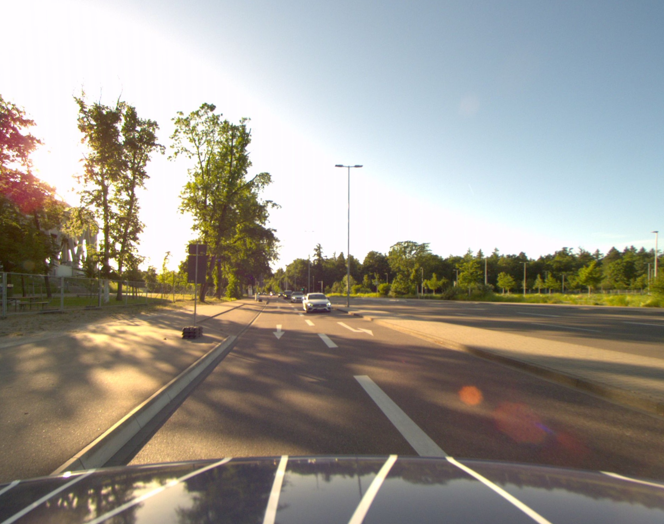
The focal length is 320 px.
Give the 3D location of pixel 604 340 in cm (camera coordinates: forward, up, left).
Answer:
(1071, -241, -796)

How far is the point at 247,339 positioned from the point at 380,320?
24.1ft

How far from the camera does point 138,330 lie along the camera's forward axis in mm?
11063

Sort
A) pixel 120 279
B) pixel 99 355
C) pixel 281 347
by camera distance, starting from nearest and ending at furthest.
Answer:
1. pixel 99 355
2. pixel 281 347
3. pixel 120 279

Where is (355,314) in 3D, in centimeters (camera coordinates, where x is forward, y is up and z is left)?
(1979, -324, -129)

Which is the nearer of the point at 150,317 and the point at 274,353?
the point at 274,353

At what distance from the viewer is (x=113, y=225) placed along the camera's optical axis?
97.5 feet

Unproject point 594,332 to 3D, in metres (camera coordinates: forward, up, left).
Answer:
(12.45, -2.54, -8.94)

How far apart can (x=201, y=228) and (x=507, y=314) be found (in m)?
31.2

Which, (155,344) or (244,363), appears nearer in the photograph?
(244,363)

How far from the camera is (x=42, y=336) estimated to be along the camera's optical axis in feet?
29.5

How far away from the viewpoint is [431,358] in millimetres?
7907

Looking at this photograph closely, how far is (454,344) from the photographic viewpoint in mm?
8972

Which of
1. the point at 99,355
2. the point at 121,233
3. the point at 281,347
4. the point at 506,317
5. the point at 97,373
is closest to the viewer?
the point at 97,373

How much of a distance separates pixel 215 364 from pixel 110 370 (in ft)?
7.50

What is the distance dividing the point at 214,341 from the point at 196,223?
31389 mm

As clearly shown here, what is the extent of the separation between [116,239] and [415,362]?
28.4 meters

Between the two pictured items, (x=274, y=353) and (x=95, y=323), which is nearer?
(x=274, y=353)

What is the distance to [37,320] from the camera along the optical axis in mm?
12105

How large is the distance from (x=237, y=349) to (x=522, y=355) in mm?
7093

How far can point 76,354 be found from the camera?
6.69 metres

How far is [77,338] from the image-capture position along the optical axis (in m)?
8.91

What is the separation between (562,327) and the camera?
14.1 metres
